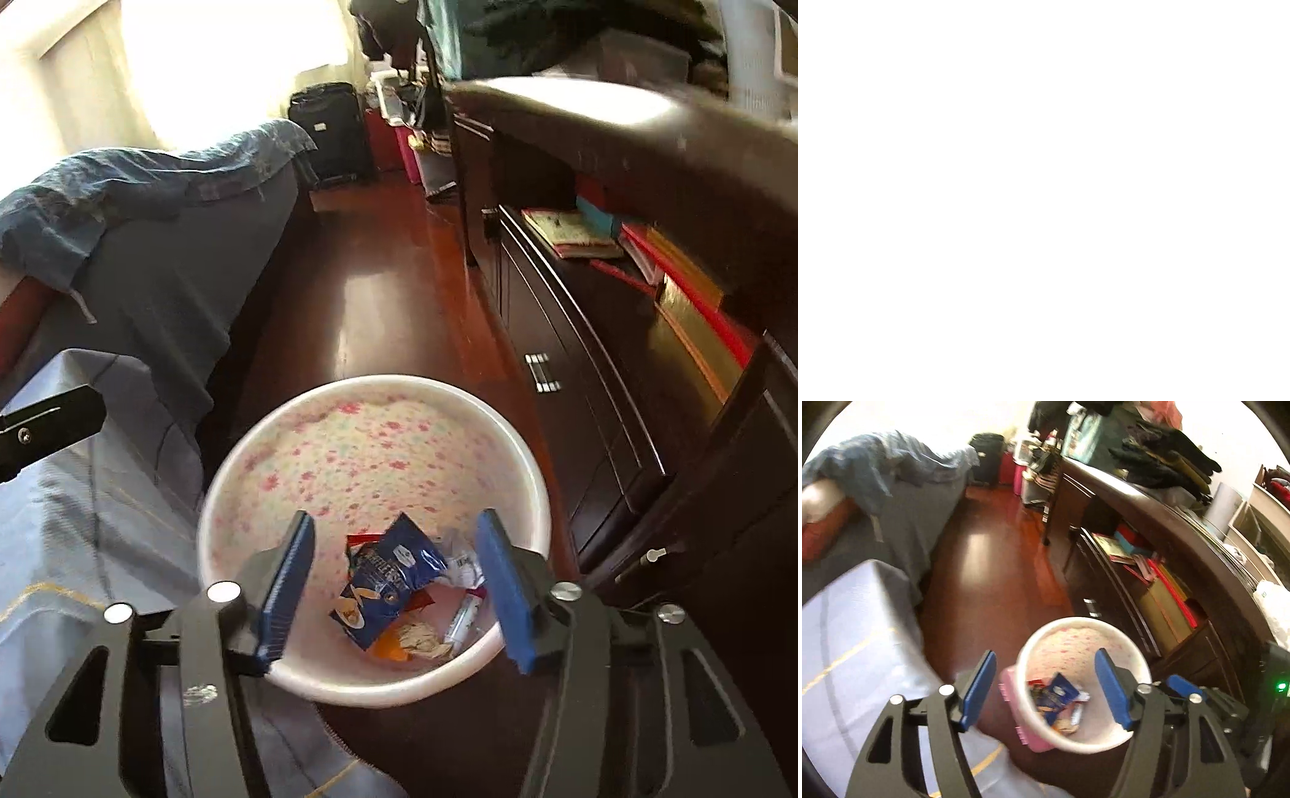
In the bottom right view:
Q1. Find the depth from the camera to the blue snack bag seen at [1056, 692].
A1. 39.1 cm

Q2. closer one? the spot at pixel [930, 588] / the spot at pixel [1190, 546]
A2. the spot at pixel [1190, 546]

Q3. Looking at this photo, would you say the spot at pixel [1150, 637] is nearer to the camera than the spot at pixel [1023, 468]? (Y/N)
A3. Y

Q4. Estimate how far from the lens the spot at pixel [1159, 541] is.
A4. 37.5 cm

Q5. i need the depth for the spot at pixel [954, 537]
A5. 111.2 cm

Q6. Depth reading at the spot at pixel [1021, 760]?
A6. 44.3 cm

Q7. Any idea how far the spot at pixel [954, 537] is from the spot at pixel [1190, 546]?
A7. 128.5 cm

